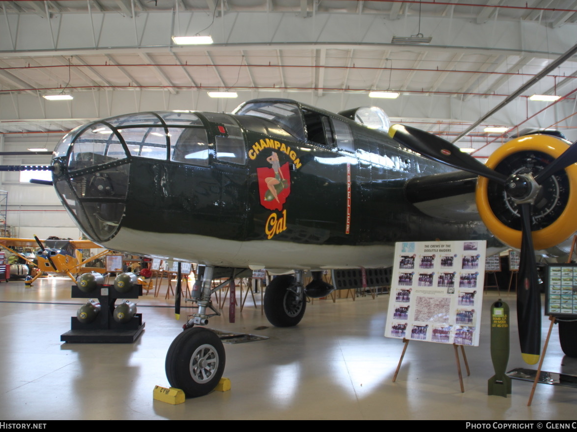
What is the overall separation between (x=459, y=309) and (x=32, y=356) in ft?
18.7

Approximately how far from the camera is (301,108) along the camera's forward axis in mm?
5545

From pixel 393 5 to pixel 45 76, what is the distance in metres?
16.1

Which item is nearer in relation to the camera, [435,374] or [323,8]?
[435,374]

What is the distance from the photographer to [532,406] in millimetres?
4002

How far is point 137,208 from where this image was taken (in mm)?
3983

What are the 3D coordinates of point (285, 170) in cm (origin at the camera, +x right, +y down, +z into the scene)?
(-4, -50, 488)

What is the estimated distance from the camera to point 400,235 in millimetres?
6292

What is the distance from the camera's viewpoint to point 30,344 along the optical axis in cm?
715

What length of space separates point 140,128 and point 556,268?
14.0ft

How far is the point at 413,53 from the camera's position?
16.5 m

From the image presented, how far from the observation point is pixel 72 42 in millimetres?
13756

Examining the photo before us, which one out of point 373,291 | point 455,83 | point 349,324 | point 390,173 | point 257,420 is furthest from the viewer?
point 455,83

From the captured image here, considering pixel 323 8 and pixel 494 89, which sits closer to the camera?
pixel 323 8

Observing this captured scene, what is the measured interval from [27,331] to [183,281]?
10.0 metres

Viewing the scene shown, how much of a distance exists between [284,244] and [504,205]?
248 cm

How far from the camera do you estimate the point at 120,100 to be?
853 inches

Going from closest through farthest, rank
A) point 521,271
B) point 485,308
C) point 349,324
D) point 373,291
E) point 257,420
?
point 257,420 < point 521,271 < point 349,324 < point 485,308 < point 373,291

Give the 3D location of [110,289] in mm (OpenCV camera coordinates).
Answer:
(-3069, 1272, 7779)

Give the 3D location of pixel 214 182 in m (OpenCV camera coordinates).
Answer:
(-0.71, -0.32, 4.33)

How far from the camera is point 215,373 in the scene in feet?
14.9

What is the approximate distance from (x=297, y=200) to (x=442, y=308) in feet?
6.33

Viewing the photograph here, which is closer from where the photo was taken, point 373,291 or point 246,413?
point 246,413
